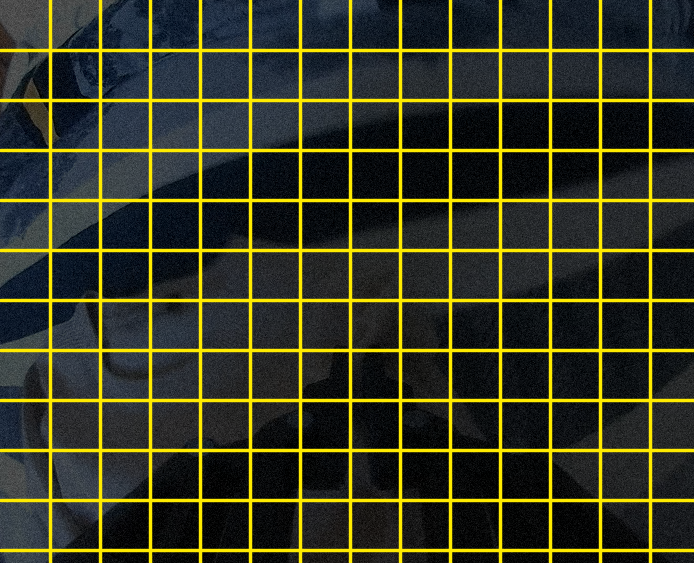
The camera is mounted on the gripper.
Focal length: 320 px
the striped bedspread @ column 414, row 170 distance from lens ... 186 mm.
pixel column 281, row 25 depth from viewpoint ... 295 mm.
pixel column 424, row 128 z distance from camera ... 197 mm.
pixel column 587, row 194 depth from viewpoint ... 162 mm.
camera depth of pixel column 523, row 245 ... 159 mm.
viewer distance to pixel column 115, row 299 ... 186 mm.
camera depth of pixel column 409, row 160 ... 189 mm.
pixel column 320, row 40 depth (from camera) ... 263 mm.
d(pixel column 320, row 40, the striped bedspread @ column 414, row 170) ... 204 mm.
